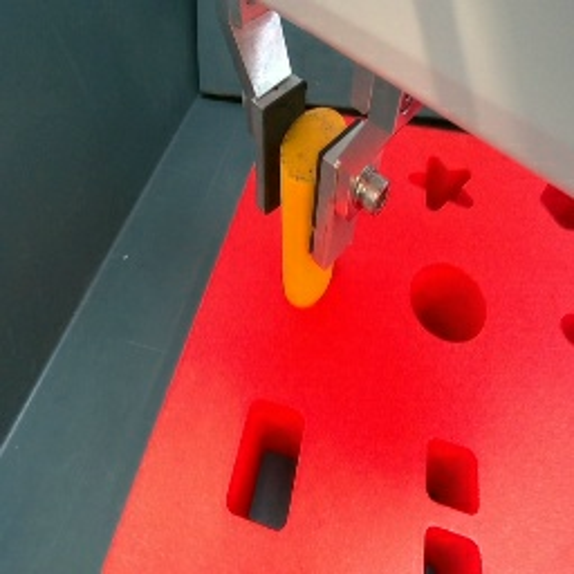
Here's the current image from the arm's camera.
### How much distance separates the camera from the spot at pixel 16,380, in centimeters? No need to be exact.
21

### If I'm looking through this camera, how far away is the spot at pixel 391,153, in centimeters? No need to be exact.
22

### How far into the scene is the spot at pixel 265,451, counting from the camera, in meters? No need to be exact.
0.18

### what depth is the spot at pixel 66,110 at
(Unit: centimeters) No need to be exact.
24

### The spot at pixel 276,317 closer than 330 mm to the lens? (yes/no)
Yes

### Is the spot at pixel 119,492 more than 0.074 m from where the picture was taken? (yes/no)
Yes

